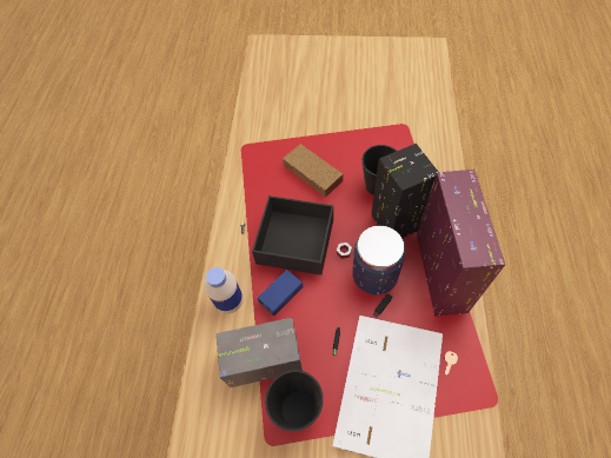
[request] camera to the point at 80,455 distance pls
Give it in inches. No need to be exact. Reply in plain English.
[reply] About 57 inches from the camera.
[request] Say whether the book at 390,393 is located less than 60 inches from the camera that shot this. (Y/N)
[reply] Y
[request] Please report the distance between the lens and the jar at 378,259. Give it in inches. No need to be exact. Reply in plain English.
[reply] 28 inches or so.
